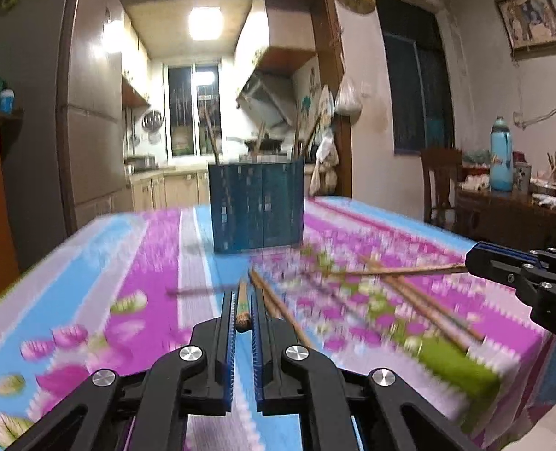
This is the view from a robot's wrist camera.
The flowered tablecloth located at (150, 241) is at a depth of 48.3 cm.
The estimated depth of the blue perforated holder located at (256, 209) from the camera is 41.3 cm.
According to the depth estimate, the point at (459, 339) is 19.6 cm from the camera.
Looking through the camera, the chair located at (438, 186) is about 189.0 cm away.
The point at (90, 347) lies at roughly 18.8 cm from the camera.
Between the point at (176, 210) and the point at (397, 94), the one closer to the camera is the point at (176, 210).
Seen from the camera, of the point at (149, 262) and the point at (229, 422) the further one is the point at (149, 262).
